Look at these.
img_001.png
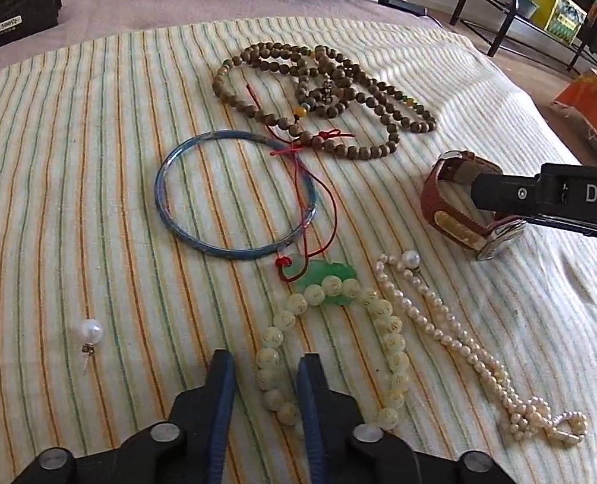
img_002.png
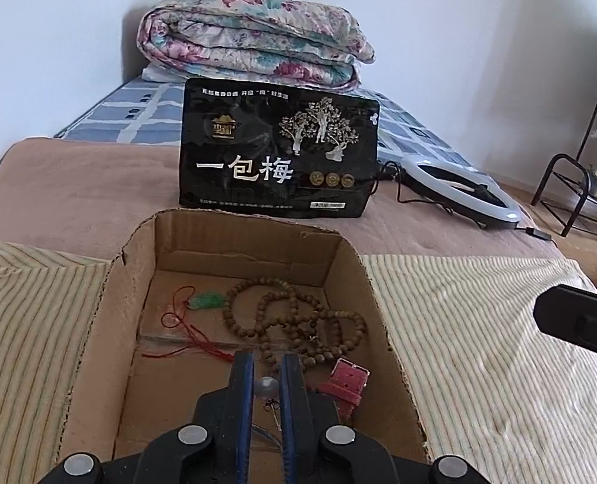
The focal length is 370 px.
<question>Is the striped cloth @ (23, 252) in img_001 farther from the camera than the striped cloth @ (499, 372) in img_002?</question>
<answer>nope</answer>
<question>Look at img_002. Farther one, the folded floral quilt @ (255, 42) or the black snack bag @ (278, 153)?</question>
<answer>folded floral quilt</answer>
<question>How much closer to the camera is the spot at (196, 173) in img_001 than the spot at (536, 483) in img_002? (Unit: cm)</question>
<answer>4.5</answer>
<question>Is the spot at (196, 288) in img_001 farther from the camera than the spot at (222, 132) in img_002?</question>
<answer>nope</answer>
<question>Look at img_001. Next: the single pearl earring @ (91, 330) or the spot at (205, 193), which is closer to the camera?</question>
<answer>single pearl earring @ (91, 330)</answer>
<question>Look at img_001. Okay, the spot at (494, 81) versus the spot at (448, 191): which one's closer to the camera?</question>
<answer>spot at (448, 191)</answer>
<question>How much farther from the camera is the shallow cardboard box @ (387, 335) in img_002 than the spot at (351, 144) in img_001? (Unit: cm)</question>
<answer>3.2</answer>
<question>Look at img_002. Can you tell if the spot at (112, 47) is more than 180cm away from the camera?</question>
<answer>nope</answer>
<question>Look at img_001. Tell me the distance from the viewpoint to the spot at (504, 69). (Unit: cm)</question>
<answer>134.7</answer>
